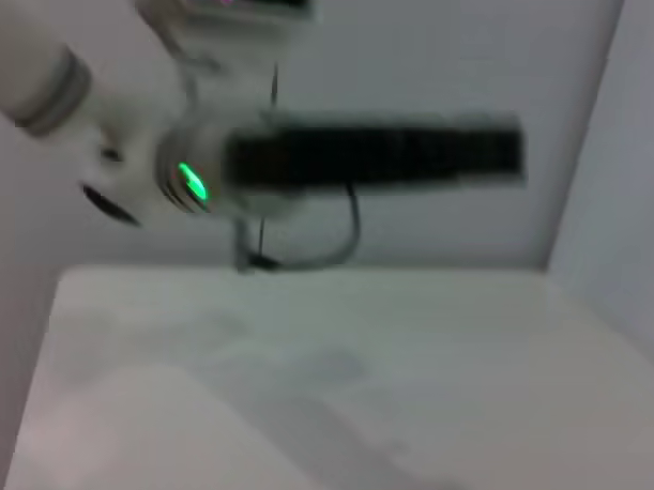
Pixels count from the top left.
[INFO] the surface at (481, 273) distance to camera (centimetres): 71.2
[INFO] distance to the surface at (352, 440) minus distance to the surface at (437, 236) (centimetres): -29.8
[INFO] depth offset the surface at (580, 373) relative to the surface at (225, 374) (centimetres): 8.3
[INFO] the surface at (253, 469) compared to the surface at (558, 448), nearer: surface at (253, 469)
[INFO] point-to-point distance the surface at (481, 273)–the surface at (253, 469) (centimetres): 39.5
